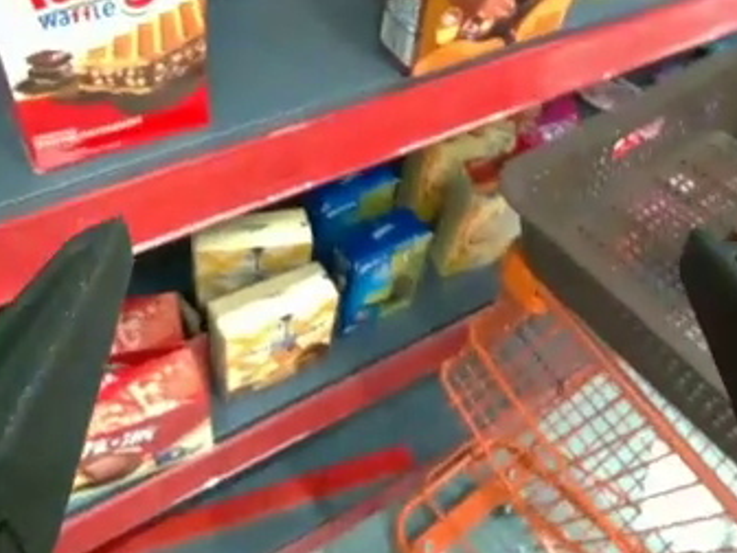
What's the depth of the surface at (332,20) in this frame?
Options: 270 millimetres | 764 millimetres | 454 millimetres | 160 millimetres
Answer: 454 millimetres
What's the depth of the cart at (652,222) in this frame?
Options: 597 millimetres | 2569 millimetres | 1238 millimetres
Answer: 597 millimetres
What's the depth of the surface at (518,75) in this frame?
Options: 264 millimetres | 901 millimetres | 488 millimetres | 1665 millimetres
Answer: 488 millimetres
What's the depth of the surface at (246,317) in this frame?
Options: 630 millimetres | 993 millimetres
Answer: 630 millimetres
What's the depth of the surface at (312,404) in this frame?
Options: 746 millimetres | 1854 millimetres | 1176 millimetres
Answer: 746 millimetres
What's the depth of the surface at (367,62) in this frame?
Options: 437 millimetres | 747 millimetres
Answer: 437 millimetres
